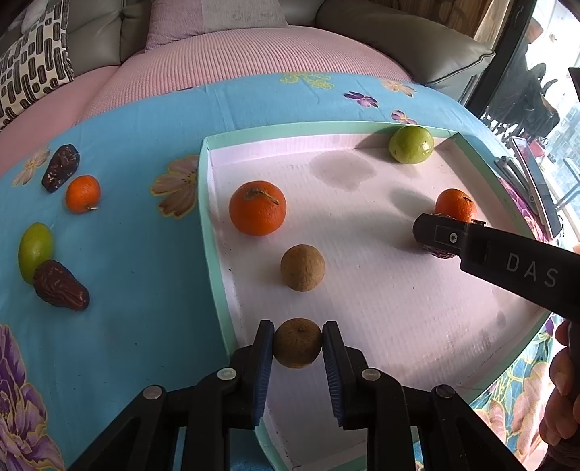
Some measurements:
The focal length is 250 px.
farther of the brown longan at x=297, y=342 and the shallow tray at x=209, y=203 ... The shallow tray
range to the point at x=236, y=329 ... 12.7 cm
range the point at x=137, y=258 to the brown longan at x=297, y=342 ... 12.4 cm
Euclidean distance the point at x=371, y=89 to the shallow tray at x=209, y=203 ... 32.4 cm
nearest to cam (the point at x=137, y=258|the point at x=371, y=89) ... The point at x=137, y=258
